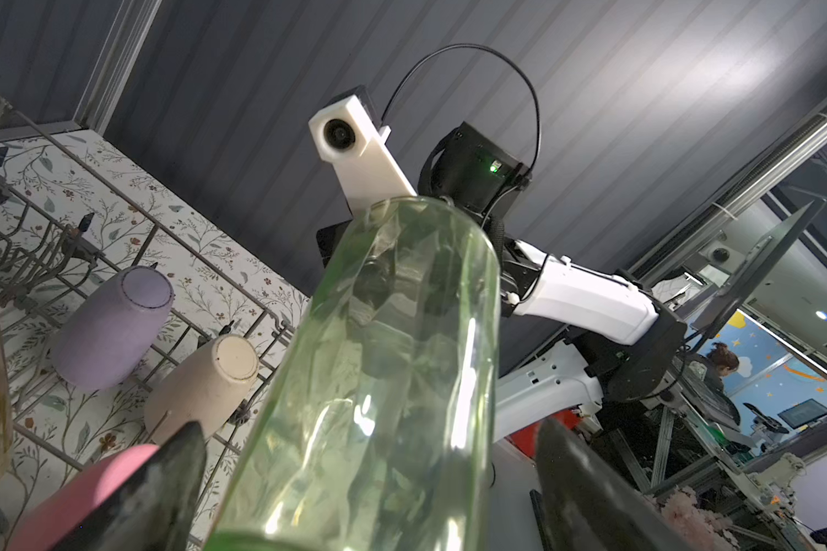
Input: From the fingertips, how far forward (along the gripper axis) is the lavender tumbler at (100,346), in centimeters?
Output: 19.6 centimeters
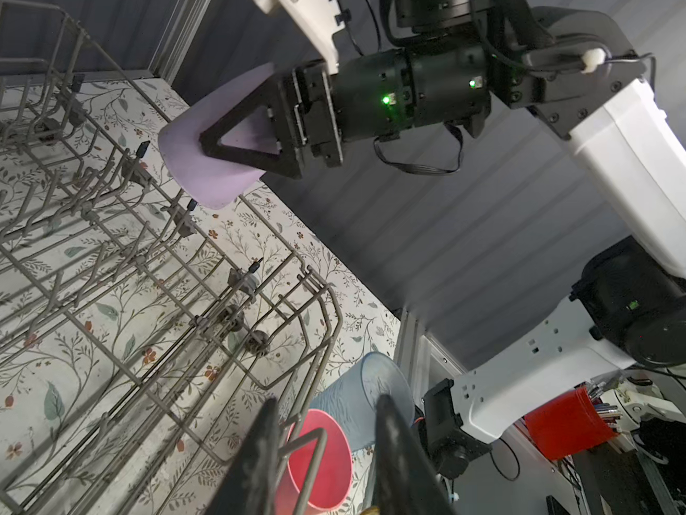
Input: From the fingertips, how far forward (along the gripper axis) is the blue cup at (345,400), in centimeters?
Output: 20.0 centimeters
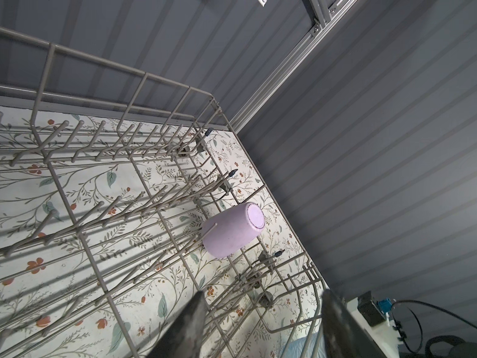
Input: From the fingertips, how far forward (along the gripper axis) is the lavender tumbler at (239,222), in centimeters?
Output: 21.7 centimeters
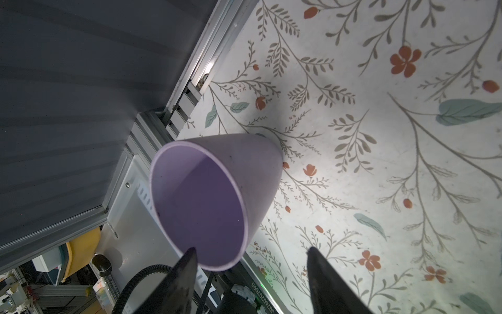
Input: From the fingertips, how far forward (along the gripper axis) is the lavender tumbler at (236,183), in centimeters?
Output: 1.0 centimeters
